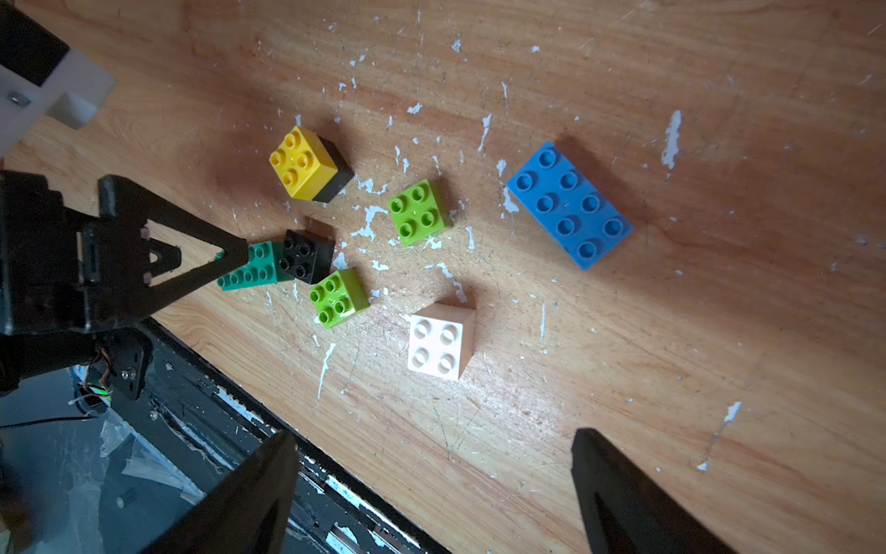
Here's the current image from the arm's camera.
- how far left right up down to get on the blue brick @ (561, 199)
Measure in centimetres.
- Right by 6.8 cm, up by 4.4 cm
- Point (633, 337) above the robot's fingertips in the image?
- Yes
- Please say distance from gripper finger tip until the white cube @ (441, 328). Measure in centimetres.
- Approximately 8.8 cm
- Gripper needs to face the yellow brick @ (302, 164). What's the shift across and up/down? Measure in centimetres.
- Left by 8.8 cm, up by 5.4 cm
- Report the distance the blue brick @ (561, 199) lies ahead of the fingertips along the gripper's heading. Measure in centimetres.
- Approximately 10.6 cm
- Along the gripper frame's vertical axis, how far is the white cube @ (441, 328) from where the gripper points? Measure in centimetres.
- Down by 2.1 cm
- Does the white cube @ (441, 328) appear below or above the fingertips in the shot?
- Above
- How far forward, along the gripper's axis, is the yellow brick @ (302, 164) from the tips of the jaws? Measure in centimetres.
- Approximately 15.0 cm
